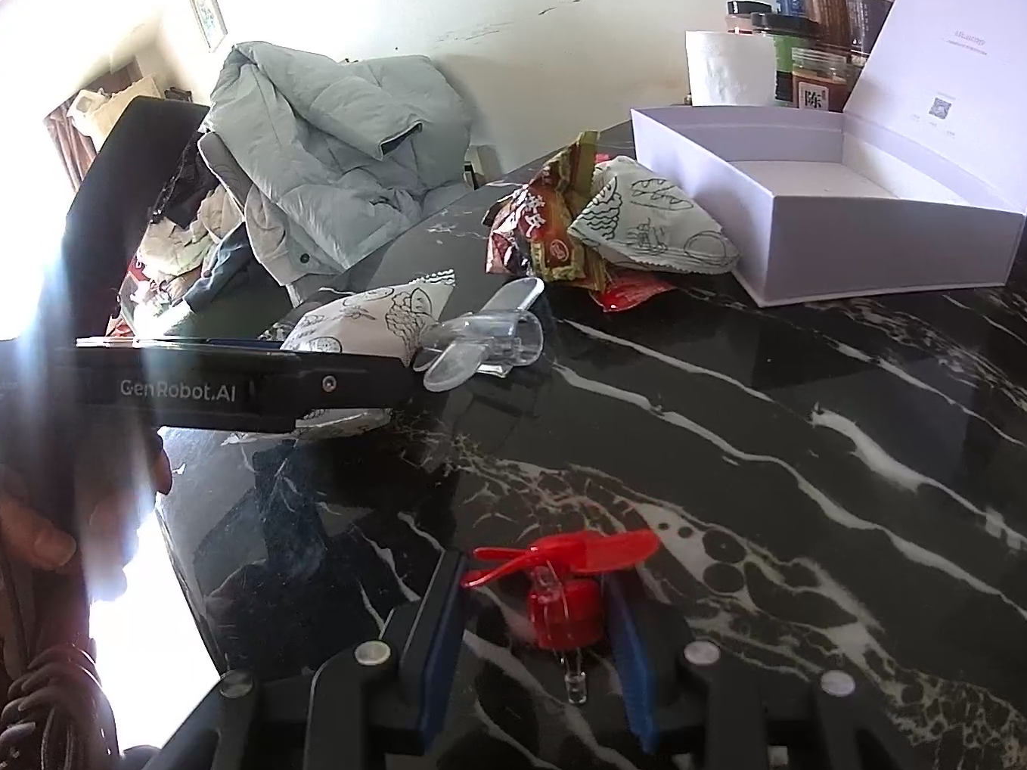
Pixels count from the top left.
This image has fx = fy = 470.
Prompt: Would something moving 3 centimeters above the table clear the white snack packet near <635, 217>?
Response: Nope.

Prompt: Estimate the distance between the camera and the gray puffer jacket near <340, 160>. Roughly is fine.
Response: 68 centimeters.

